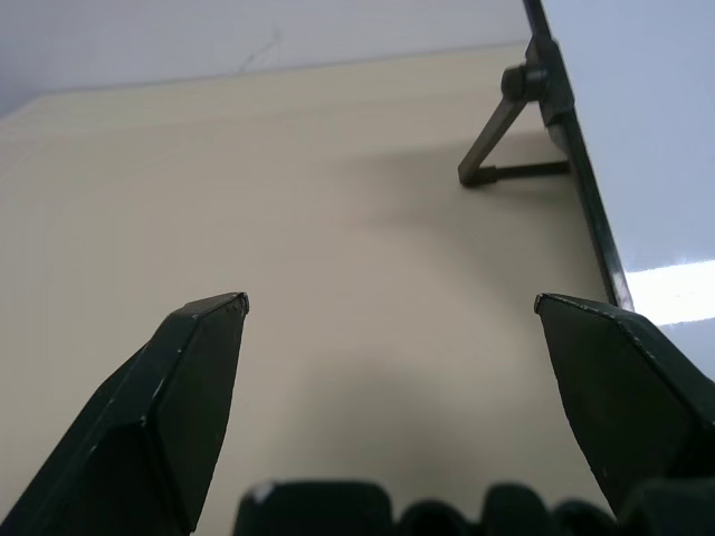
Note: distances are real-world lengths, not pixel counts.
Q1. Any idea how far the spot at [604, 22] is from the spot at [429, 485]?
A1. 16.6 cm

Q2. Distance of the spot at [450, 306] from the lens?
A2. 19.3 cm

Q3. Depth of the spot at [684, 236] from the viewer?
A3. 13.1 cm

